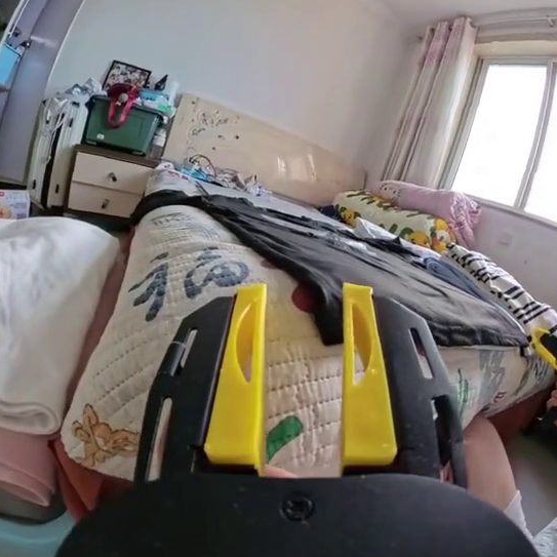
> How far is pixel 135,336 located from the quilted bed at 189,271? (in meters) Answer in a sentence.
The distance is about 0.08 meters.
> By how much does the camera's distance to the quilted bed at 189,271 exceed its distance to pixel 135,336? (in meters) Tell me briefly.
0.06 meters.
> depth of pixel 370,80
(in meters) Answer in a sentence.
Pixel 370,80 sits about 2.85 meters away.
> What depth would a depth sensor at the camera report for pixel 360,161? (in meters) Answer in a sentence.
Its depth is about 3.31 meters.
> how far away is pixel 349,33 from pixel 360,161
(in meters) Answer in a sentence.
It's about 1.58 meters.
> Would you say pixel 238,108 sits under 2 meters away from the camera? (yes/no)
no
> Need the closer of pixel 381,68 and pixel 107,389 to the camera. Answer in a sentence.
Pretty sure it's pixel 107,389.
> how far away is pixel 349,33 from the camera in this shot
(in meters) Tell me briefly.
Looks like 2.49 meters.
